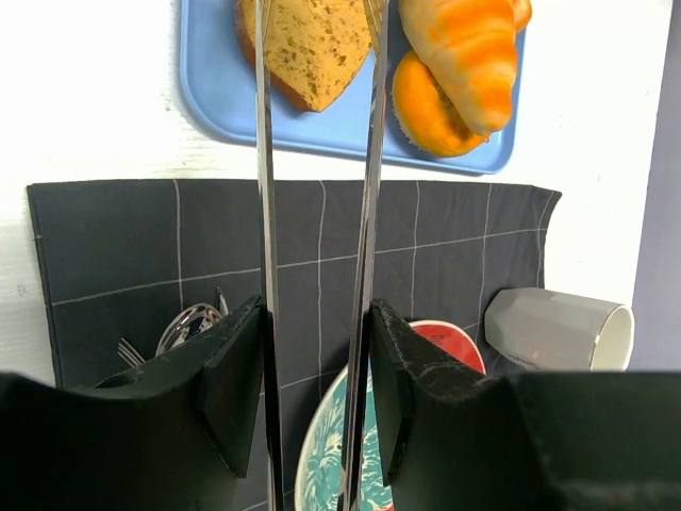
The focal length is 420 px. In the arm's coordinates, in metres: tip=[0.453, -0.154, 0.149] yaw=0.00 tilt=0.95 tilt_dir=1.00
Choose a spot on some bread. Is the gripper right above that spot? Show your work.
Bread: at (317, 45)
Going straight down, the gripper lands at: (198, 265)
Error right in the image ≈ 0.065 m
Error up in the image ≈ 0.131 m
Image right, in the arm's axes = (cos(yaw), sin(yaw)) = (cos(0.00), sin(0.00)) = (1.000, 0.000)
Image up, in the arm's axes = (-sin(yaw), cos(yaw)) = (0.000, 1.000)
Move = error right * image right + error up * image up = 0.065 * (1.000, 0.000) + 0.131 * (0.000, 1.000) = (0.065, 0.131) m
New position = tip + move = (0.453, -0.154) + (0.065, 0.131) = (0.518, -0.023) m
Length of the move = sqrt(0.065^2 + 0.131^2) = 0.146 m
Lined up (within 0.02 m)? 0.146 >= 0.02, so no
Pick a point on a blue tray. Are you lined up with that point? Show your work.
Blue tray: at (216, 75)
Going straight down, the gripper lands at: (198, 265)
Error right in the image ≈ 0.012 m
Error up in the image ≈ 0.111 m
Image right, in the arm's axes = (cos(yaw), sin(yaw)) = (cos(0.00), sin(0.00)) = (1.000, 0.000)
Image up, in the arm's axes = (-sin(yaw), cos(yaw)) = (0.000, 1.000)
Move = error right * image right + error up * image up = 0.012 * (1.000, 0.000) + 0.111 * (0.000, 1.000) = (0.012, 0.111) m
New position = tip + move = (0.453, -0.154) + (0.012, 0.111) = (0.465, -0.043) m
Length of the move = sqrt(0.012^2 + 0.111^2) = 0.112 m
Lined up (within 0.02 m)? 0.112 >= 0.02, so no
